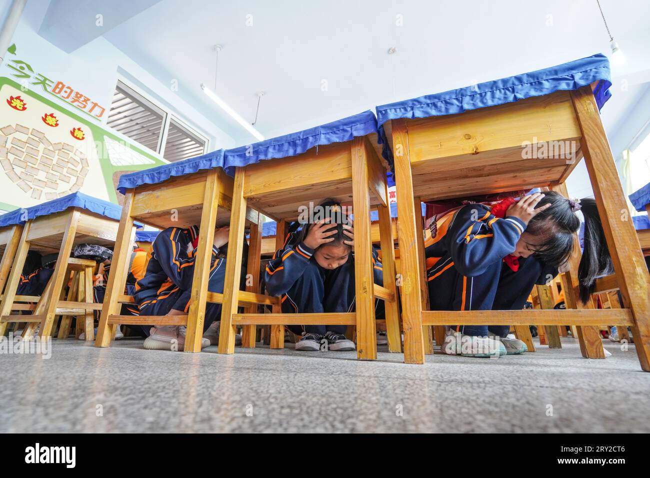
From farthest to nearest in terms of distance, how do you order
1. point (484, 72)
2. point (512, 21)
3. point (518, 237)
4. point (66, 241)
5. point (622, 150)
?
point (622, 150)
point (484, 72)
point (512, 21)
point (66, 241)
point (518, 237)

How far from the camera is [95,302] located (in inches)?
82.9

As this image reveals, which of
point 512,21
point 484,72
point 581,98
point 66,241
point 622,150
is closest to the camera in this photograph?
point 581,98

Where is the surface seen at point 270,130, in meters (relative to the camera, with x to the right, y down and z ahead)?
(-1.04, -2.08, 5.98)

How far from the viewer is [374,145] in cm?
110

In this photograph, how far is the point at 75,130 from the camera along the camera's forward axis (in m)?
3.44

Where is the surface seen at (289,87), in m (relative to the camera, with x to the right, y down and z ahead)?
(-0.57, -2.41, 4.97)

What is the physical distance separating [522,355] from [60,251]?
2020 mm

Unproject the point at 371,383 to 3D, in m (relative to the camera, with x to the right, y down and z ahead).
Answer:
(0.07, 0.23, 0.49)

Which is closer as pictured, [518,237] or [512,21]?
[518,237]

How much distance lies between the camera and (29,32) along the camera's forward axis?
10.8ft

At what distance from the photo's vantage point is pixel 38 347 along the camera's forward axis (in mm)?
1067

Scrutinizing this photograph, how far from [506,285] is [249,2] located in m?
4.22

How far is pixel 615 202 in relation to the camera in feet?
2.42

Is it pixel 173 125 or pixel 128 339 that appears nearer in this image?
pixel 128 339

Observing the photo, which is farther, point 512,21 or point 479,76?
point 479,76

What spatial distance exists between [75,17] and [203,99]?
6.88 ft

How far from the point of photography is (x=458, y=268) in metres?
1.02

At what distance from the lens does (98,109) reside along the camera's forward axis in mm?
3777

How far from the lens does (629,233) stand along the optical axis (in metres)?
0.71

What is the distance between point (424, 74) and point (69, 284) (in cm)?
494

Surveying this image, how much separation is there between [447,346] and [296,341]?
0.90m

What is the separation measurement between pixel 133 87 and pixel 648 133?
7.92 meters
